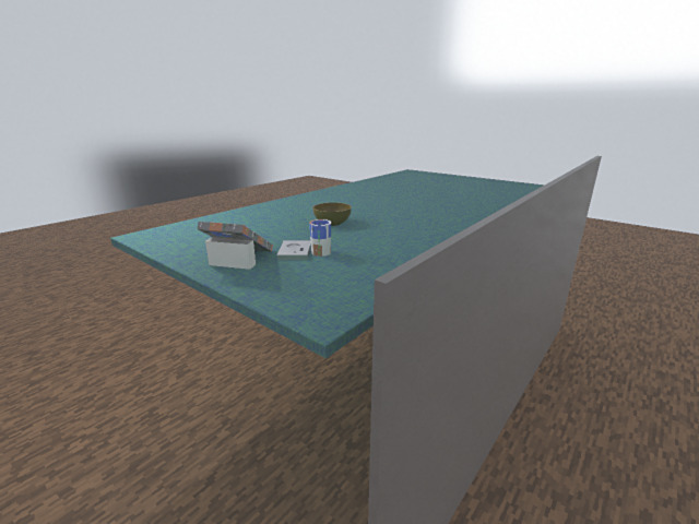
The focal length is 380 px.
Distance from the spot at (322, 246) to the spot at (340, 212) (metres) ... 0.27
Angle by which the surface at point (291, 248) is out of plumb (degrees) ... 87
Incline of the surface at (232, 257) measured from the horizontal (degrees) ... 90
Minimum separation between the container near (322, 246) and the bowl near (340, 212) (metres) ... 0.20
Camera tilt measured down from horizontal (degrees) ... 22
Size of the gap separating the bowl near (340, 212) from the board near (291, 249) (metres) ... 0.18
